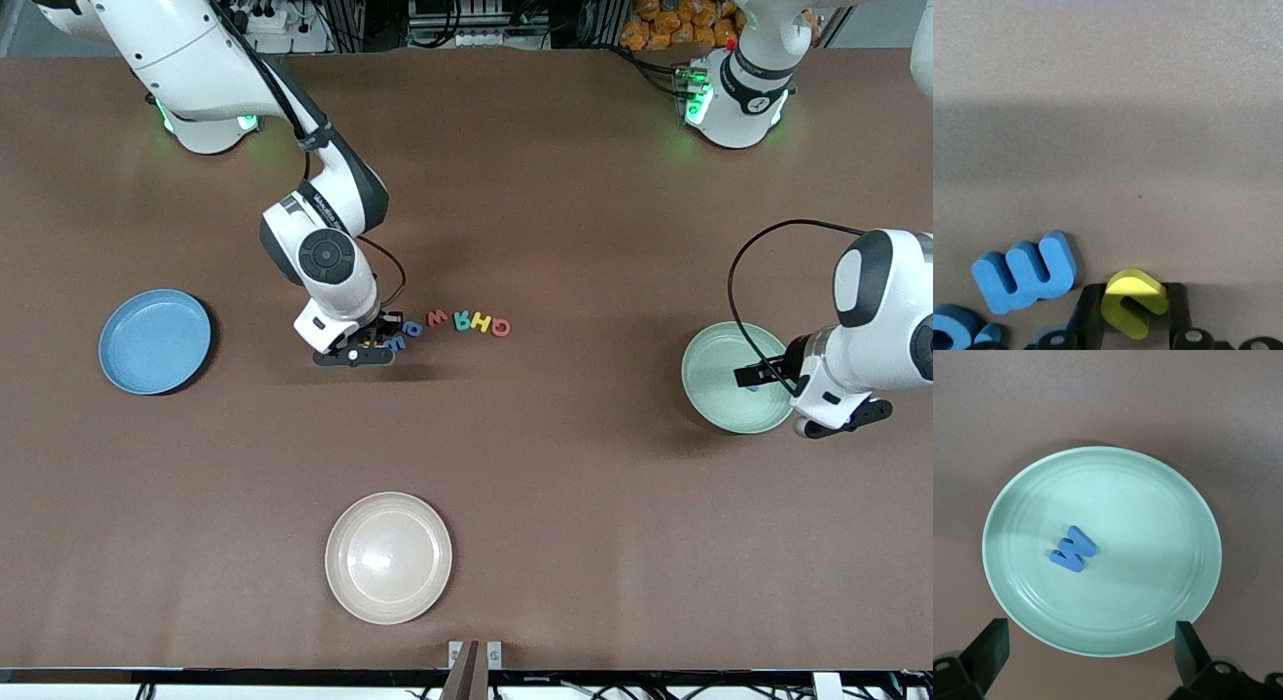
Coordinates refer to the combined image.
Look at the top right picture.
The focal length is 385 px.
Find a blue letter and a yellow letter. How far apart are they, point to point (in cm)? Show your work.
Blue letter: at (1025, 271), depth ≈ 14.6 cm
Yellow letter: at (1132, 300), depth ≈ 15.6 cm
Gap across the image ≈ 4.3 cm
Depth gap = 15.6 − 14.6 = 1.0 cm
Total distance = √(gap across the image² + depth gap²) = √(4.3² + 1.0²) = 4.4 cm
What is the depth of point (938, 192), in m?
0.147
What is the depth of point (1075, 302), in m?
0.157
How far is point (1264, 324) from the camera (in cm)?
16.1
